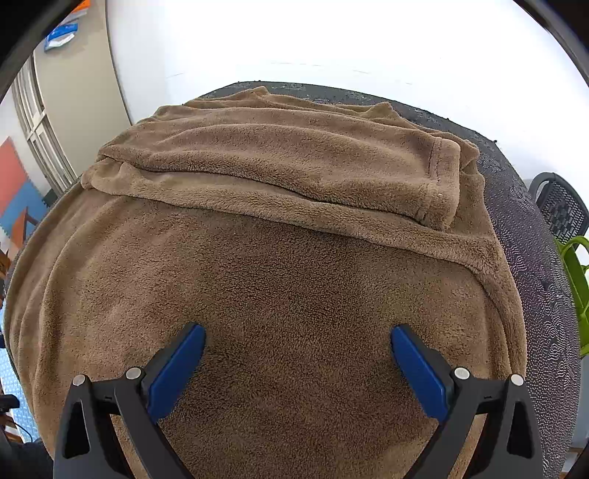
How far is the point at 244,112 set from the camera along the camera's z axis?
0.211 m

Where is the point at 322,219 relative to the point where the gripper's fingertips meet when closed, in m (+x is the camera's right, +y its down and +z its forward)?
(0.014, -0.059, 0.002)

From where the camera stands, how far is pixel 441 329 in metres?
0.098

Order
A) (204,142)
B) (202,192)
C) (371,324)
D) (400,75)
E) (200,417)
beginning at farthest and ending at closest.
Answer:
(400,75) → (204,142) → (202,192) → (371,324) → (200,417)

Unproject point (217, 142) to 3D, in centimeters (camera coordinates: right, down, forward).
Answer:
(-7.4, -10.7, 18.2)

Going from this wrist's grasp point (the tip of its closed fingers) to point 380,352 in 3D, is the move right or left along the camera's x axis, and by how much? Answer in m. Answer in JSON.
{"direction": "right", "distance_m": 0.039}

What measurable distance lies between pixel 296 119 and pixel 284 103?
127mm

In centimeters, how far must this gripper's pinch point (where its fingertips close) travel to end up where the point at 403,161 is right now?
13.9

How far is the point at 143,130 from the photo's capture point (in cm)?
21.8

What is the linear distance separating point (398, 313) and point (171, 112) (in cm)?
38.9

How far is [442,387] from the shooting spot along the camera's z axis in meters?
0.055

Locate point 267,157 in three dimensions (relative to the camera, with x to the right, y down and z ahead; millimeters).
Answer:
(-22, -76, 158)

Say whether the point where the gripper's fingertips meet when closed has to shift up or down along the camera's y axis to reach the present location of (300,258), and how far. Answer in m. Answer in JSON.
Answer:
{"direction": "up", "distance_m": 0.036}

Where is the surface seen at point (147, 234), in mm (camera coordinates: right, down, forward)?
(-106, -17, 135)

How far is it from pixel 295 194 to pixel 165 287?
0.101m

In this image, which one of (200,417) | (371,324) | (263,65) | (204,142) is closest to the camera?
(200,417)

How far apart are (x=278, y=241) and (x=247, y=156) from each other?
0.258 feet

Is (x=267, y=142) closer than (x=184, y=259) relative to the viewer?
No

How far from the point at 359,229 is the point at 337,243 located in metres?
0.015

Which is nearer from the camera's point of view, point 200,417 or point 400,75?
point 200,417

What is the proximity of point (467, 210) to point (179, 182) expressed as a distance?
23.8cm

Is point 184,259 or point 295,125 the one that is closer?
point 184,259

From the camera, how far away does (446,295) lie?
10.9 cm

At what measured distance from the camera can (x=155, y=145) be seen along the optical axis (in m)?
0.191

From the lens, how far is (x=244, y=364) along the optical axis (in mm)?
93

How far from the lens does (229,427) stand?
0.076 metres

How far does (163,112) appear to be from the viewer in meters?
0.261
